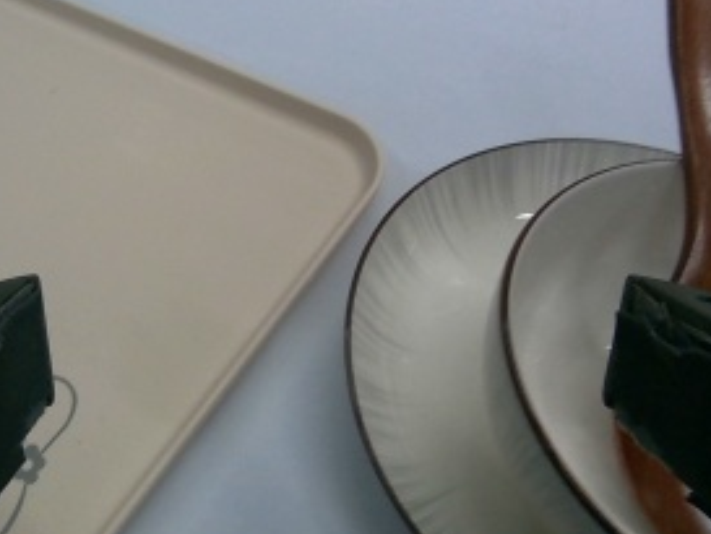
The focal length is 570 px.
dist the bowl at (587, 287) to pixel (532, 149) (millimetres): 67
real distance pixel (548, 230) to pixel (339, 188) (millimetres): 110
depth at pixel (326, 358) (millimetres): 204
front-most of the bowl at (587, 287), pixel (532, 149): bowl at (587, 287)
pixel (24, 27) ↔ pixel (141, 337) distance (millimetres): 219
closest to lens, pixel (24, 27) or pixel (141, 337): pixel (141, 337)
